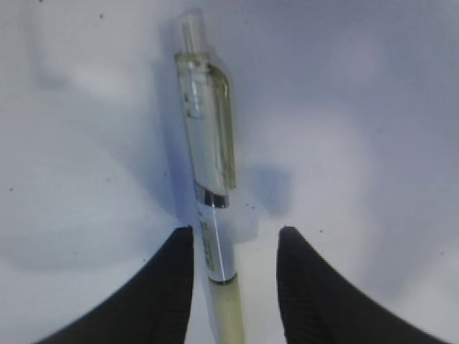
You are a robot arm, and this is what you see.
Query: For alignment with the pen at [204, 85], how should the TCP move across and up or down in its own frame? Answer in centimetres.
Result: Left 1.0 cm / up 5.5 cm
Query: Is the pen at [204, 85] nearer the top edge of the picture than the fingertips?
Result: Yes
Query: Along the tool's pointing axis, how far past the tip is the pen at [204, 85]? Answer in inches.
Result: 0.3 in
